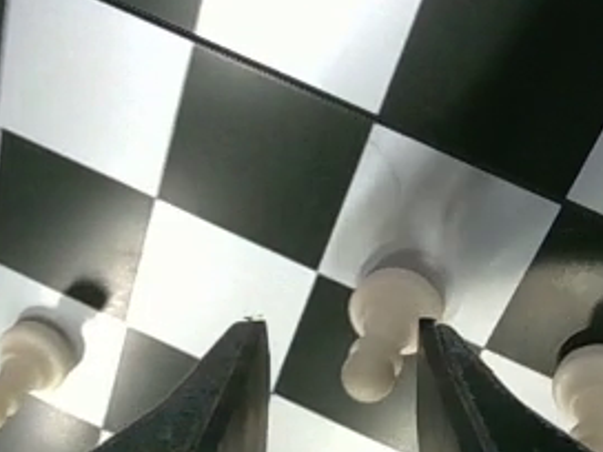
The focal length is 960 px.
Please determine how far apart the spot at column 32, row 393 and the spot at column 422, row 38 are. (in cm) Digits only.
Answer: 12.1
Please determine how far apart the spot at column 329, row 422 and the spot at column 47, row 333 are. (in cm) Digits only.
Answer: 6.0
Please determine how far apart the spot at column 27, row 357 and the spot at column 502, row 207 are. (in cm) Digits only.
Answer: 10.1
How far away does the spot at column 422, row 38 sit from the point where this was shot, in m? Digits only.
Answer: 0.139
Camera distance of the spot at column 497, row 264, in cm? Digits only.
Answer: 15.4
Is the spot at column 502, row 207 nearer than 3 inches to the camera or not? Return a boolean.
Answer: false
